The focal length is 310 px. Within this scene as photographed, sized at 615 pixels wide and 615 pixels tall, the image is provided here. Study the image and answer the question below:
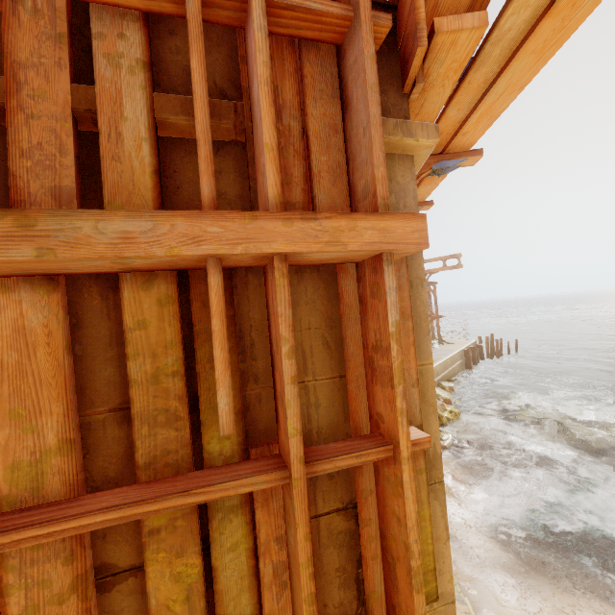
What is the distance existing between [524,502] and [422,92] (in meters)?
10.1

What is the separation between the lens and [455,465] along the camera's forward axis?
366 inches

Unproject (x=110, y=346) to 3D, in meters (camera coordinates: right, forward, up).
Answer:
(-0.77, 1.21, -0.15)

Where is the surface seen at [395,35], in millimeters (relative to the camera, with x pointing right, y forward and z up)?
(469, 1639, 1452)

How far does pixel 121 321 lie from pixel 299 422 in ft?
2.64

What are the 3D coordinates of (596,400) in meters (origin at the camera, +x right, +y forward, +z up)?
(15.14, 16.12, -4.86)

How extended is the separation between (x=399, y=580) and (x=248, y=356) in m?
1.09

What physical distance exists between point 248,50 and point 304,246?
0.86 meters

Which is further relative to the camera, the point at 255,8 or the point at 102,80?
the point at 102,80

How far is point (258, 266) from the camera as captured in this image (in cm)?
126

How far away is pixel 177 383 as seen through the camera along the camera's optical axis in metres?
1.17

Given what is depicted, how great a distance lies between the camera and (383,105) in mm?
1601

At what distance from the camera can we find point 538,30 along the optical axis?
4.54ft

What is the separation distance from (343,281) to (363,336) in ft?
0.87

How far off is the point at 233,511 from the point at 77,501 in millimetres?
531

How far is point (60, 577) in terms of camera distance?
1039 millimetres

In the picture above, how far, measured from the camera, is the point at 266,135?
1058 millimetres

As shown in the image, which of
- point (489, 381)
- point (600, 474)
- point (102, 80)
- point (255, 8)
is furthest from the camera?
point (489, 381)

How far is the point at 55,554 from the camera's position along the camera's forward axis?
104cm

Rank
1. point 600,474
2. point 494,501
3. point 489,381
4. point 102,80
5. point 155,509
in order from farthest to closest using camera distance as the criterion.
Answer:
point 489,381, point 600,474, point 494,501, point 102,80, point 155,509

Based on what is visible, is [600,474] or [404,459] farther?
[600,474]

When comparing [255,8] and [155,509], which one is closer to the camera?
[155,509]

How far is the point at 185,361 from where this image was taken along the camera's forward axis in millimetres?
1281
